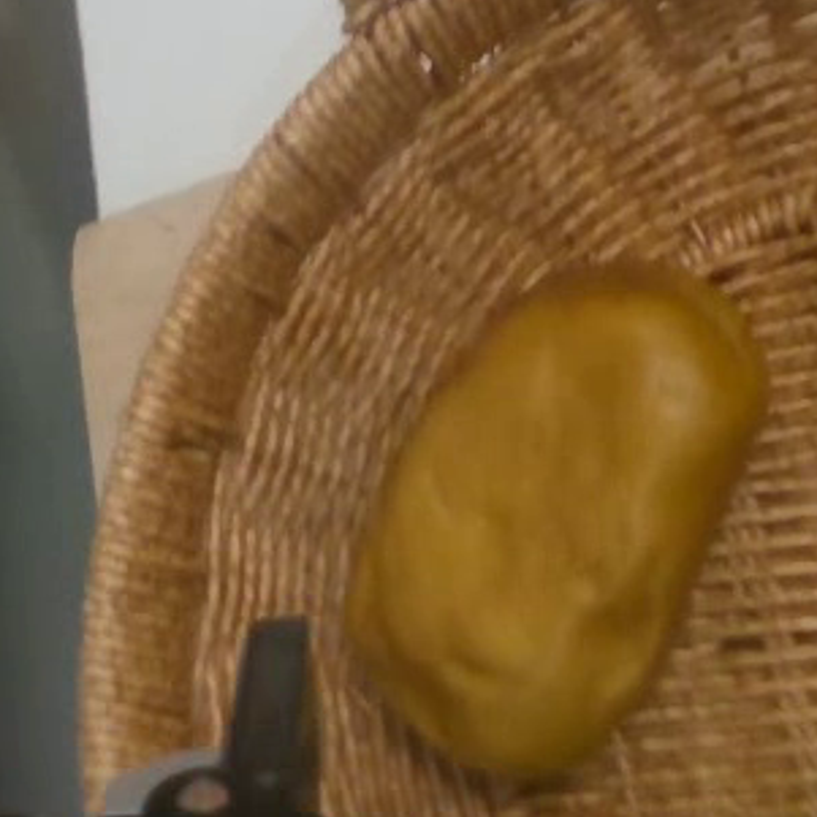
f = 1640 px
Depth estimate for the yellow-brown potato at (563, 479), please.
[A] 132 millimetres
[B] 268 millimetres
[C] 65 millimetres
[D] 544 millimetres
[B]
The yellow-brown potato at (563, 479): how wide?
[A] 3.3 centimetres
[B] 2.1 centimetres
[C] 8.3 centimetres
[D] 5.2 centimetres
[D]
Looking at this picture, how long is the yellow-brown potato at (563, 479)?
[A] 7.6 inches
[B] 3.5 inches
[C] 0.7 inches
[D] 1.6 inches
[B]
